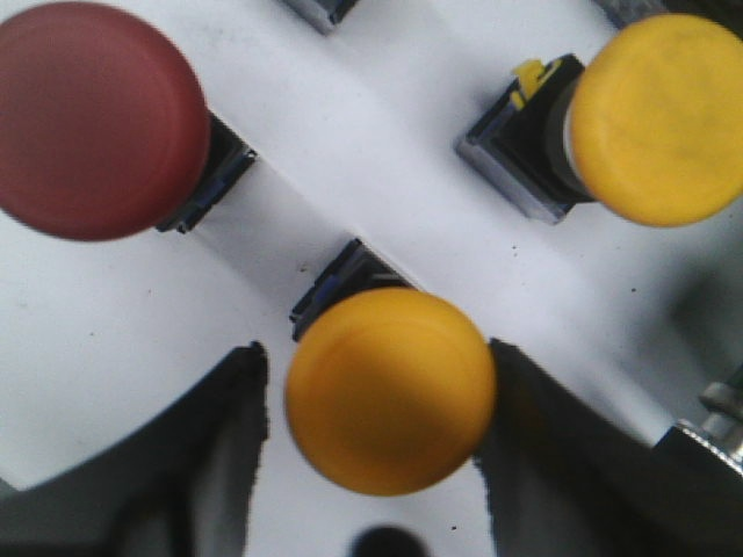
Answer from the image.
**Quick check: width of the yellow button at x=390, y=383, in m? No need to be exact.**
0.04 m

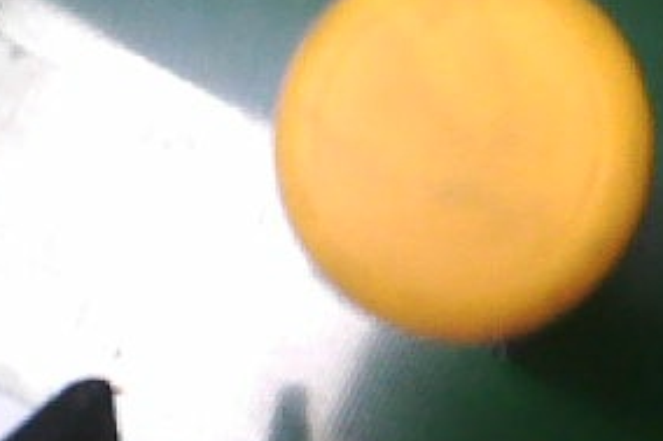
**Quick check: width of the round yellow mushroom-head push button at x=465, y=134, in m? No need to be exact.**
0.04 m

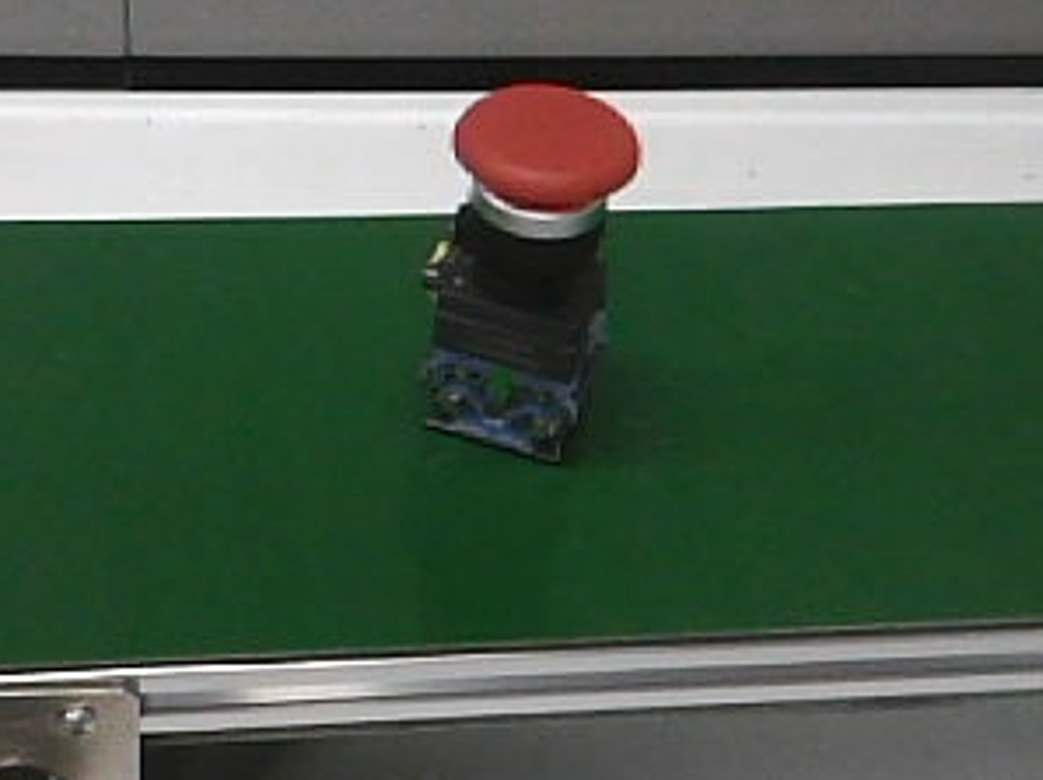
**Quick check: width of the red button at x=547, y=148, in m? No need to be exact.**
0.04 m

